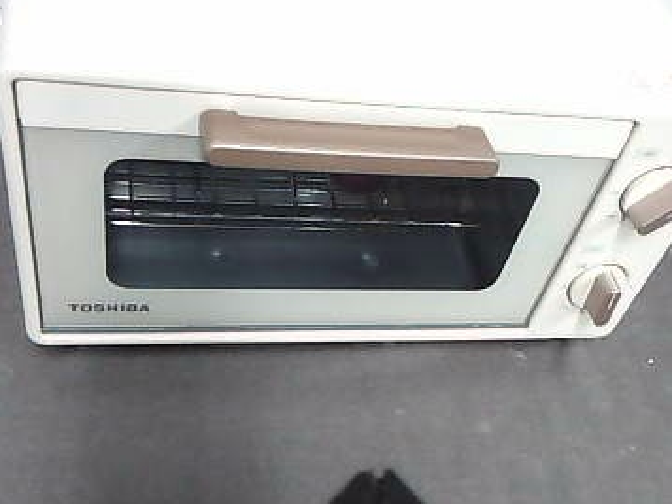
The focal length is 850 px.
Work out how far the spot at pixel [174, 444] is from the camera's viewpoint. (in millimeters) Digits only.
483
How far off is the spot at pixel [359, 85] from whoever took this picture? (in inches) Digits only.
15.4
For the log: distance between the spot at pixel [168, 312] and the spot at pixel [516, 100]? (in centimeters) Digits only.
22.0
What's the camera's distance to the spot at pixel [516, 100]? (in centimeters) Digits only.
41.0
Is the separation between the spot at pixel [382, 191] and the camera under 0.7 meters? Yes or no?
yes
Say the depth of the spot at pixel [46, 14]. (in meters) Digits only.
0.386
